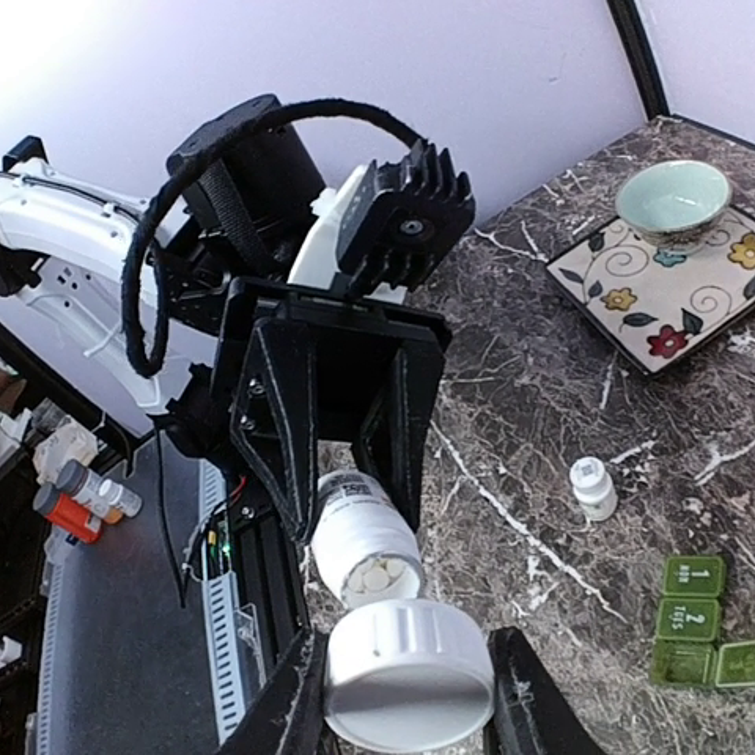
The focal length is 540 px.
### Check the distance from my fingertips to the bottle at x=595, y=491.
11.7 inches.

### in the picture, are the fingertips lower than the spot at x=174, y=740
No.

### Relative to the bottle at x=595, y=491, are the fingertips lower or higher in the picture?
Lower.

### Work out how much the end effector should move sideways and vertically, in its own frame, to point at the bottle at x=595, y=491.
5.2 inches right and 5.4 inches down.

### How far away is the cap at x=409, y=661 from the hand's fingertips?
0.9 inches.

